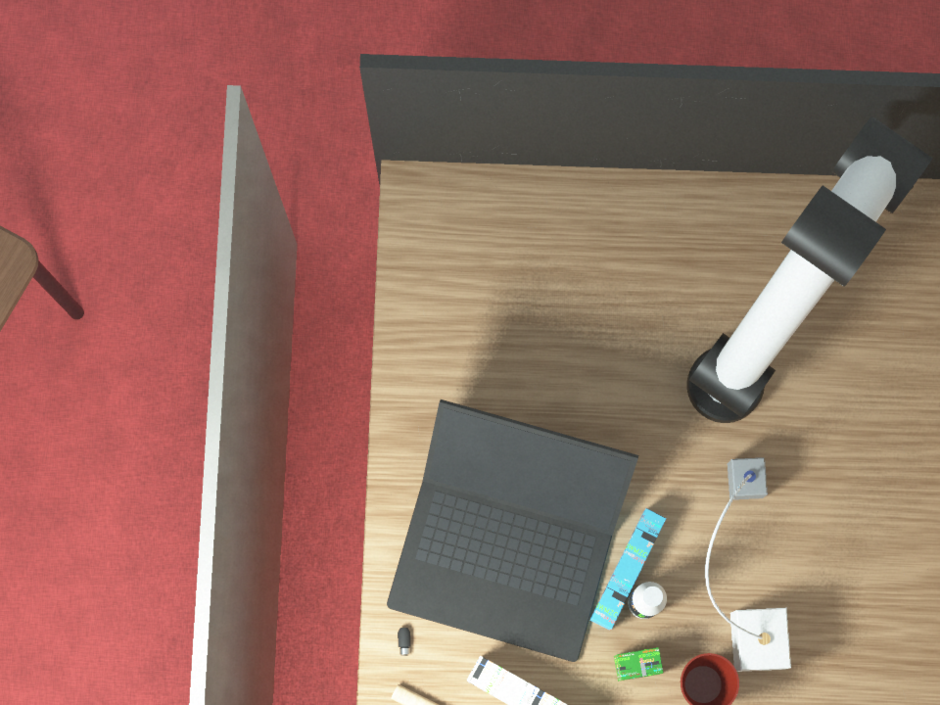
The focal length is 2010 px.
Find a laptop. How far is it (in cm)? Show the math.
Position in the image: (510, 531)
Edges: (415, 504), (605, 558)
Apparent span = √((605 - 415)² + (558 - 504)²) = 198 px
Real span ≈ 31.0 cm
Distance from the camera = focal length × real span / apparent span = 2010 × 31.0 / 198 = 314.7 cm
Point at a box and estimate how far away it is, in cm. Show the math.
Position in the image: (638, 664)
Edges: (616, 668), (660, 660)
Apparent span = √((660 - 616)² + (668 - 660)²) = 45 px
Real span ≈ 6.7 cm
Distance from the camera = focal length × real span / apparent span = 2010 × 6.7 / 45 = 299.3 cm
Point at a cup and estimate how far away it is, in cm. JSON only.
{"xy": [709, 681], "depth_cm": 312.3}
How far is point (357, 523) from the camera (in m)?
3.863
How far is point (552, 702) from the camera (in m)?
3.041
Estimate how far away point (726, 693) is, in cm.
308.2
